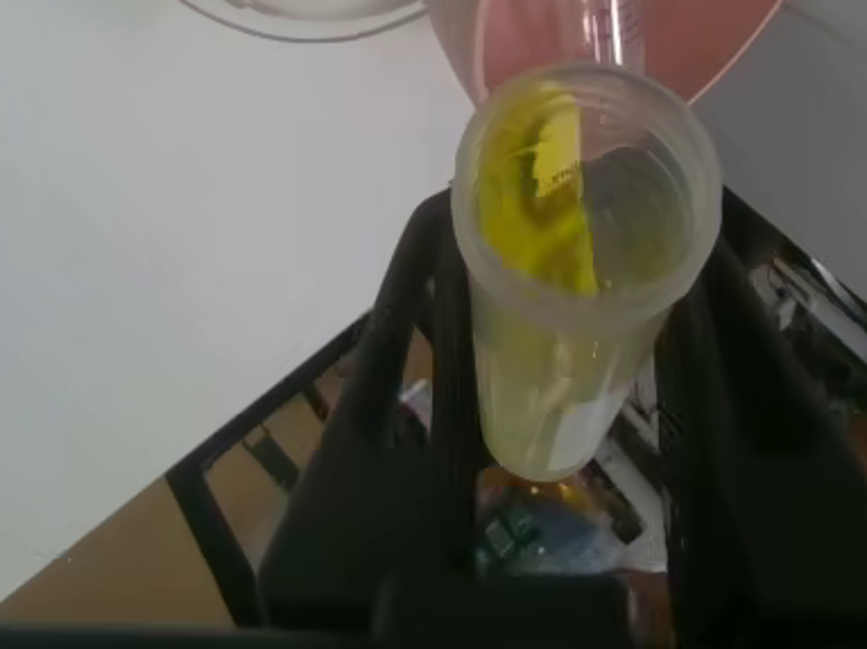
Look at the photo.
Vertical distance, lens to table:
19.5 centimetres
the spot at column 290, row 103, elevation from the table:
0.0 centimetres
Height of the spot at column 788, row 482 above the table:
19.5 centimetres
